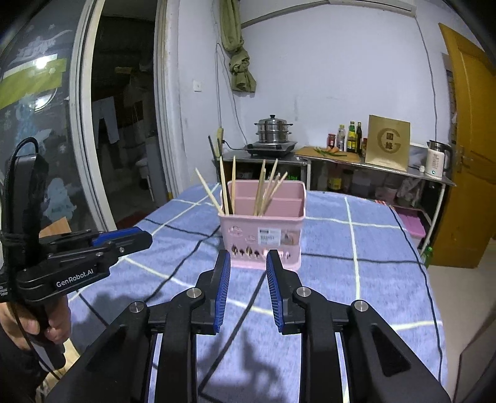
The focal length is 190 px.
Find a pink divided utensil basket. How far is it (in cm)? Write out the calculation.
Location: (248, 237)
Edges: (221, 223), (302, 225)
Apparent size = sqrt((302 - 221)^2 + (225 - 223)^2) = 81 px
Actual size: about 13.6 cm
Depth = focal length * actual size / apparent size = 190 * 13.6 / 81 = 31.9 cm
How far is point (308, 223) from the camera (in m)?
0.472
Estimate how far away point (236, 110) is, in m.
1.609
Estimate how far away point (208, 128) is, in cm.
135.5
